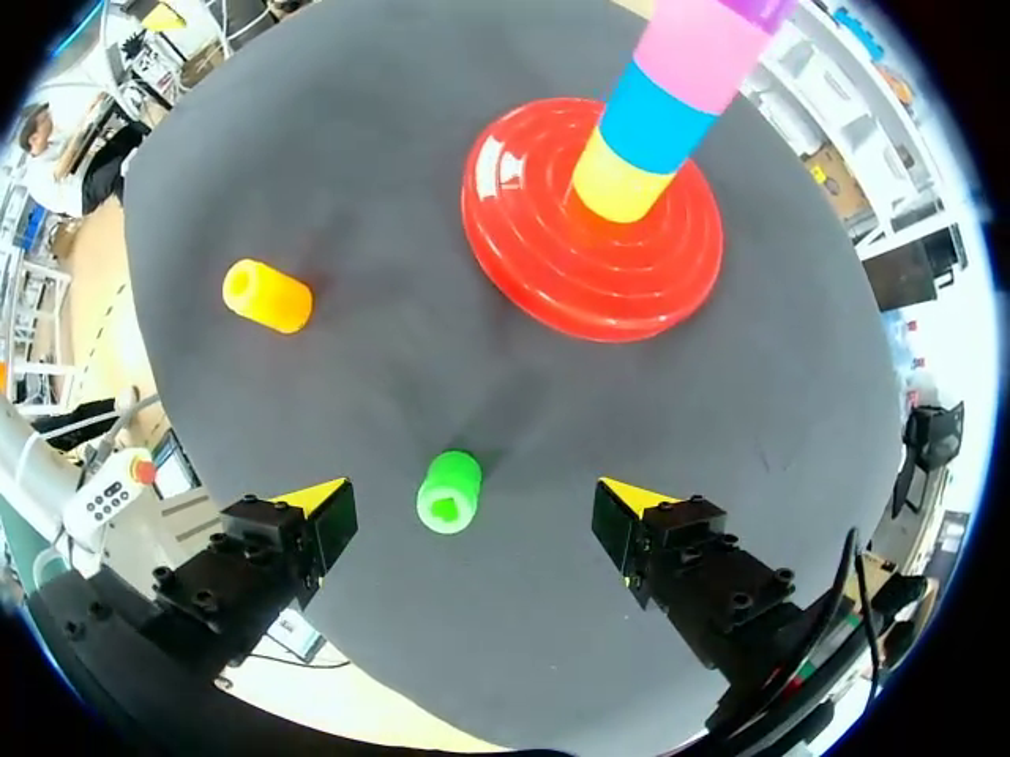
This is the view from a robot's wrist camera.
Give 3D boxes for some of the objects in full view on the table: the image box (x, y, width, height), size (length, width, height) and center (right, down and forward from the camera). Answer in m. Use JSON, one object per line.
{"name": "green plastic cylinder", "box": [417, 451, 66, 84], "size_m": [0.026, 0.022, 0.054], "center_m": [-0.023, 0.050, 0.147]}
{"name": "orange plastic cylinder", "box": [223, 259, 89, 75], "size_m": [0.032, 0.030, 0.053], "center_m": [-0.126, -0.041, 0.145]}

